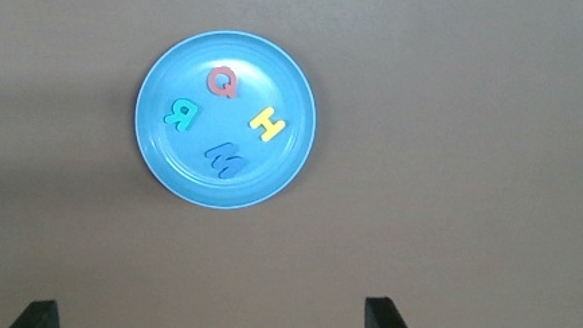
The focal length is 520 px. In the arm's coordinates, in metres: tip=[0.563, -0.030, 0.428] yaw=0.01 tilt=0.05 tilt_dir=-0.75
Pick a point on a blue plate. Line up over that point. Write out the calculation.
Blue plate: pixel (225, 120)
Where the gripper would land: (220, 112)
Offset right in the picture ≈ 0.006 m
Offset up in the picture ≈ -0.009 m
Picture right, in the arm's axes = (cos(yaw), sin(yaw)) = (cos(0.01), sin(0.01)) = (1.000, 0.010)
Picture up, in the arm's axes = (-sin(yaw), cos(yaw)) = (-0.010, 1.000)
Move = offset right × picture right + offset up × picture up = 0.006 × (1.000, 0.010) + (-0.009) × (-0.010, 1.000) = (0.006, -0.009) m
New position = tip + move = (0.563, -0.030) + (0.006, -0.009) = (0.569, -0.039) m
Distance to move = √(0.006² + (-0.009)²) = 0.011 m
Lined up to begin with (within 0.02 m)? 0.011 < 0.02, so yes
